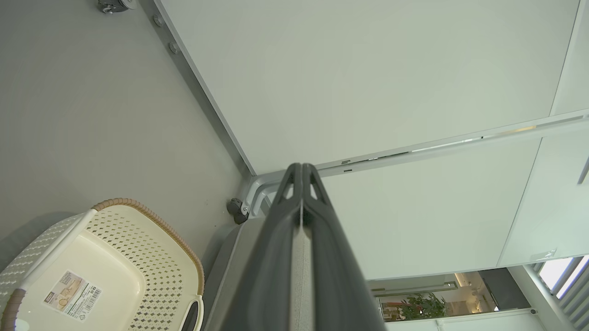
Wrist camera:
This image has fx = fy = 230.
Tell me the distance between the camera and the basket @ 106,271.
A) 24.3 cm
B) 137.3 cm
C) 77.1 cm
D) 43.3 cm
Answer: D
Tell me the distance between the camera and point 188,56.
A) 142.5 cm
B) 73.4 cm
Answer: B
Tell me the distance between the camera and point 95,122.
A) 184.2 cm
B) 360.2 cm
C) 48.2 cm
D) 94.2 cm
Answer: C
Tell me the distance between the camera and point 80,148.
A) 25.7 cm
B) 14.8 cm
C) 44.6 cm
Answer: C
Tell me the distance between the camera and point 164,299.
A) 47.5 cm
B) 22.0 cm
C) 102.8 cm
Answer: A
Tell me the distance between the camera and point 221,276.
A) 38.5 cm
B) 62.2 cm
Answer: B
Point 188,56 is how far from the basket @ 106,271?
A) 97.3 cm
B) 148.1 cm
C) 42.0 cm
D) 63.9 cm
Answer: D
